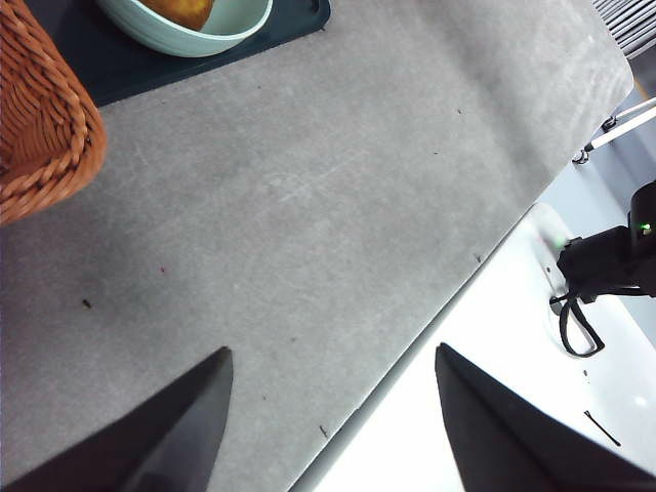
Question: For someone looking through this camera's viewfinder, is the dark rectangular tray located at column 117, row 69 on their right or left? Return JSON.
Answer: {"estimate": "left"}

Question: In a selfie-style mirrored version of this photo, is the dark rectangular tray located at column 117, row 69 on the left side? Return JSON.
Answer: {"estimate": "no"}

